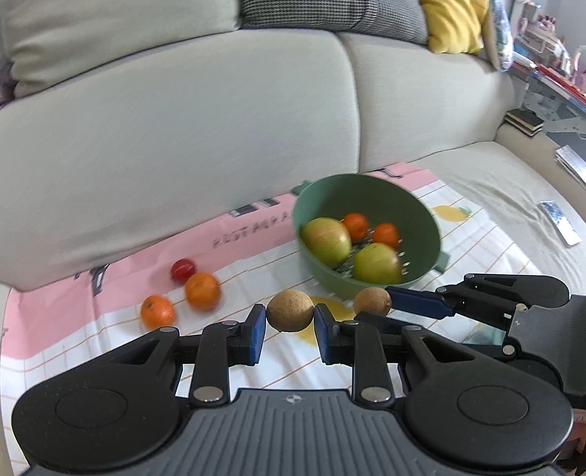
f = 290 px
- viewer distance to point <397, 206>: 0.41 meters.
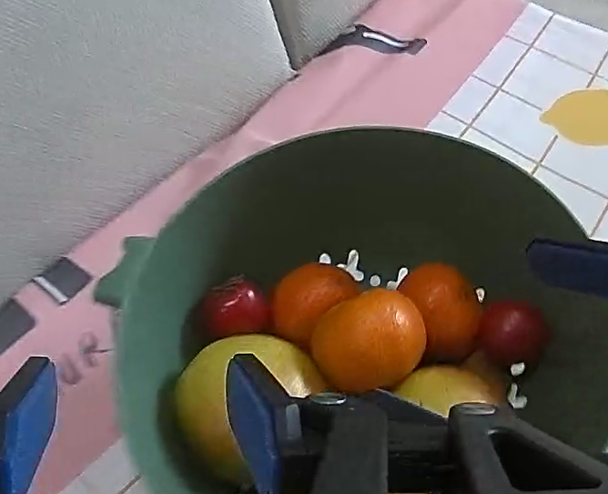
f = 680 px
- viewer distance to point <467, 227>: 0.31 meters.
